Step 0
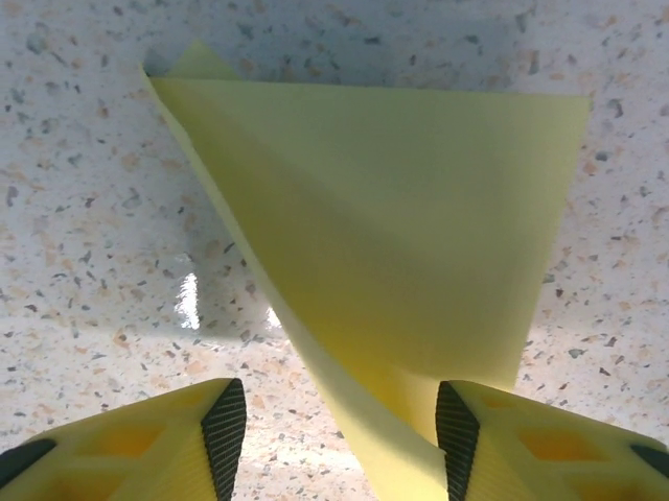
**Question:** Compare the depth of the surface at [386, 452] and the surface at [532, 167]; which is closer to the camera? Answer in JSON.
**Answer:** {"value": "surface at [532, 167]"}

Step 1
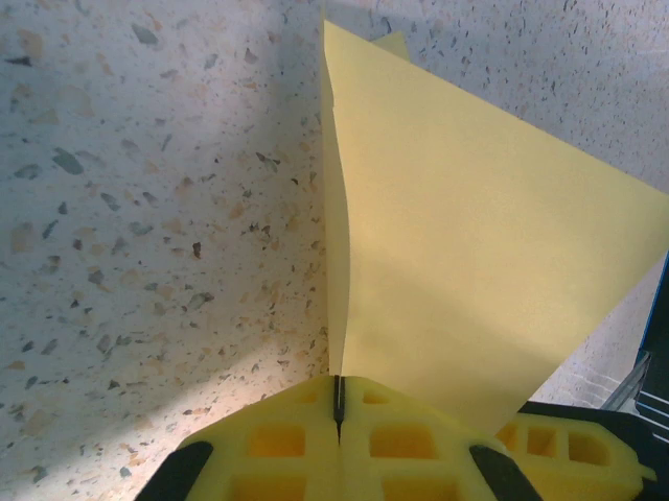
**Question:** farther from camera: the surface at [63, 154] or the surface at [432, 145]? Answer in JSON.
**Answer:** {"value": "surface at [432, 145]"}

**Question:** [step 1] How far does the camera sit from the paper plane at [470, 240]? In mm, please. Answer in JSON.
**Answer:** {"value_mm": 100}

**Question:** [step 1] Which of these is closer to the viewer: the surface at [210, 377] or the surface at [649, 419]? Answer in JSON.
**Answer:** {"value": "surface at [210, 377]"}

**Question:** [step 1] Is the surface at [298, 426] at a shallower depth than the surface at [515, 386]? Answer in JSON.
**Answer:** {"value": true}

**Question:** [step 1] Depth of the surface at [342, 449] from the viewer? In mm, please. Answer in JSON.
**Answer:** {"value_mm": 63}

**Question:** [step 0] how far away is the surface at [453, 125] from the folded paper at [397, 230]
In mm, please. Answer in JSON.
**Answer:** {"value_mm": 26}

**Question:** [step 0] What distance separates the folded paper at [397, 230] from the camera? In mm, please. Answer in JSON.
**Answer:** {"value_mm": 96}

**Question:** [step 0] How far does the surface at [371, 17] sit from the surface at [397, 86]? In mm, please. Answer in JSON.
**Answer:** {"value_mm": 14}

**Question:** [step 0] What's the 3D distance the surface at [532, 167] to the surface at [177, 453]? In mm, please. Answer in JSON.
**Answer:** {"value_mm": 91}

